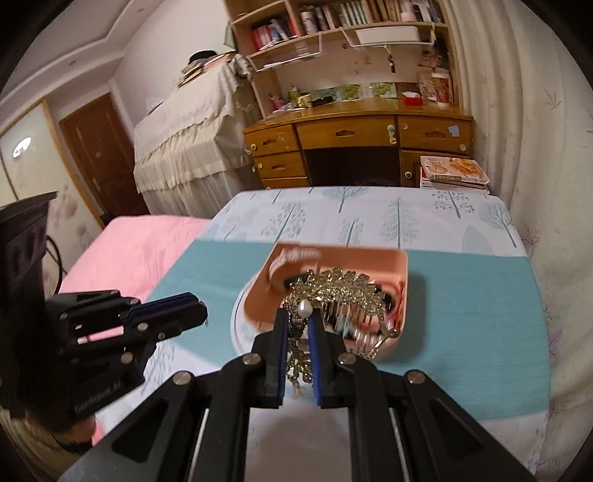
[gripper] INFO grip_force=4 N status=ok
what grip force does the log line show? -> the log shows a grip force of 4 N.
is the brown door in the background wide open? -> no, it looks shut
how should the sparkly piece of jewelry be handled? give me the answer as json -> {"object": "sparkly jewelry piece", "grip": "light pinch", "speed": "slow", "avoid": ["squeezing hard", "snagging it on other items"]}
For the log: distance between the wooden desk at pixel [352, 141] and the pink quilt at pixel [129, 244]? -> 122.5 cm
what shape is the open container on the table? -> it's roughly rectangular with rounded corners.
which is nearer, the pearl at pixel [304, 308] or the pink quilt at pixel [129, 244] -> The pearl
